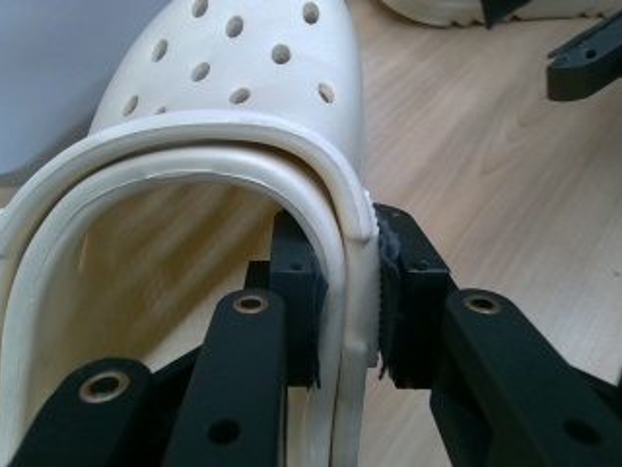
### From where this photo was taken, how far away is the spot at [385, 244]? Use a full sentence.
The camera's distance to the spot at [385, 244] comes out to 9.2 cm.

### I want to know how far the spot at [98, 55] is from the camera. Answer in a sentence.
The range from the camera to the spot at [98, 55] is 21.2 cm.

### Find the distance between the spot at [467, 285] and the camera. Answer in a sentence.
From the viewpoint of this photo, the spot at [467, 285] is 21.1 cm away.

### Depth to the spot at [18, 359], please. Answer in a sentence.
The z-distance from the camera to the spot at [18, 359] is 8.6 cm.

### closer one? the spot at [183, 283] / the spot at [444, 312]
Answer in a sentence.
Between the spot at [183, 283] and the spot at [444, 312], the lens is nearest to the spot at [444, 312].

### How far back from the lens is the spot at [399, 288]? Answer in a sentence.
Looking through the camera, the spot at [399, 288] is about 8.1 cm away.

